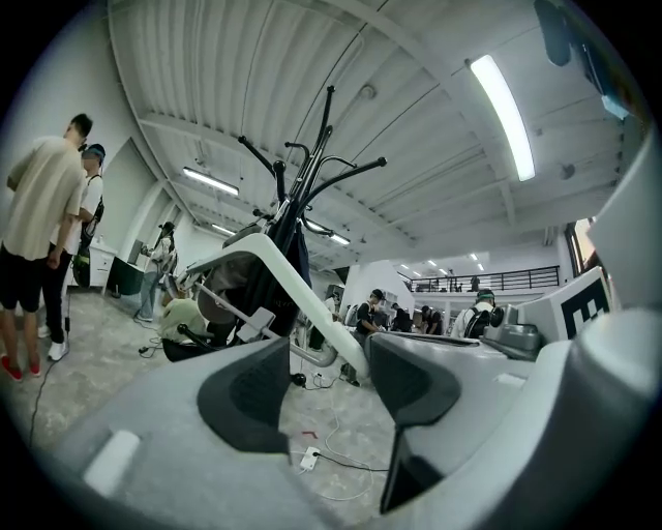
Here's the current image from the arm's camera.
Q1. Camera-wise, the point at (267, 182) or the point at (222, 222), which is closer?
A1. the point at (267, 182)

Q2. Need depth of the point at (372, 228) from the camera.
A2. 3.13 meters

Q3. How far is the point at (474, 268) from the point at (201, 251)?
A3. 7.79 meters

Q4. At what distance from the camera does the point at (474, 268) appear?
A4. 3.40 meters

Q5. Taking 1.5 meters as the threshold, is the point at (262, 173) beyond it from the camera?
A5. yes

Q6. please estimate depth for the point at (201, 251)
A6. 3.84 meters

